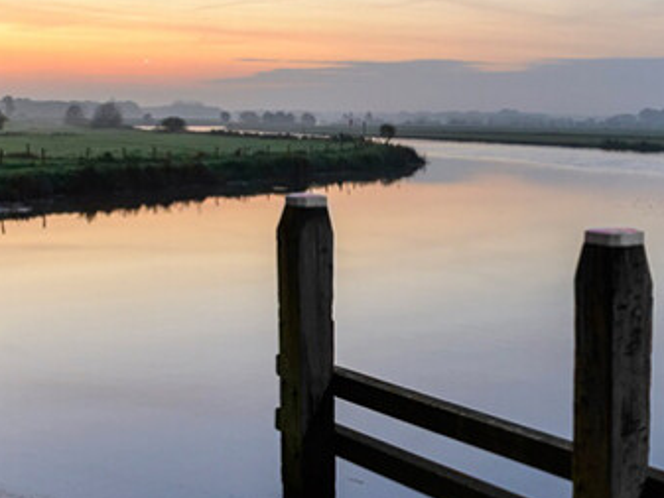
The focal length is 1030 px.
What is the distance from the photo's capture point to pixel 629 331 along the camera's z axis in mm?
4916

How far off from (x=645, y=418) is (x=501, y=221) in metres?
31.6

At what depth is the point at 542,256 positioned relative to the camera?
26753 mm

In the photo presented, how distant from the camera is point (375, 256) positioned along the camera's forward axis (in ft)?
86.3

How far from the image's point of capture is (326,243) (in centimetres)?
694

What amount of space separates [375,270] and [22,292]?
802 cm

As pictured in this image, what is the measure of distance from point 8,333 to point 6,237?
13.1m

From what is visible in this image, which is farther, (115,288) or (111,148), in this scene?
(111,148)

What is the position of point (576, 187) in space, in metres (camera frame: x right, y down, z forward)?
(13.02, -3.25, 54.61)

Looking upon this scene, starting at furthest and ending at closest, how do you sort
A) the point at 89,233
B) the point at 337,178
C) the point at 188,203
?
the point at 337,178 > the point at 188,203 > the point at 89,233

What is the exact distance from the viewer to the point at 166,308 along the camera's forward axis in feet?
62.2

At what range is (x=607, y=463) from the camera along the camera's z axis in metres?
5.01

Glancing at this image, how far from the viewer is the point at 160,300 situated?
1967cm

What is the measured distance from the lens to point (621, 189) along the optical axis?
173 feet

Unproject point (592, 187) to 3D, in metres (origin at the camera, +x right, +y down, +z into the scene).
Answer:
(13.82, -3.25, 54.47)

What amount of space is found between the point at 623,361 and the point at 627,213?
3517 centimetres

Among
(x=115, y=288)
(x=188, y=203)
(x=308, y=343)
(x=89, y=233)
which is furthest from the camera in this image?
(x=188, y=203)

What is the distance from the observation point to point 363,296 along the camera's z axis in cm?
2053

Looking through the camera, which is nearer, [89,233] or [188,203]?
[89,233]

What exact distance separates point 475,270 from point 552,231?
981cm

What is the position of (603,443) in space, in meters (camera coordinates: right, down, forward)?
(1.33, 0.95, 5.02)

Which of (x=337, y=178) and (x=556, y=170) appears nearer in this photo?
(x=337, y=178)

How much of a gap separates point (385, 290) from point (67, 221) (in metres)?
15.5
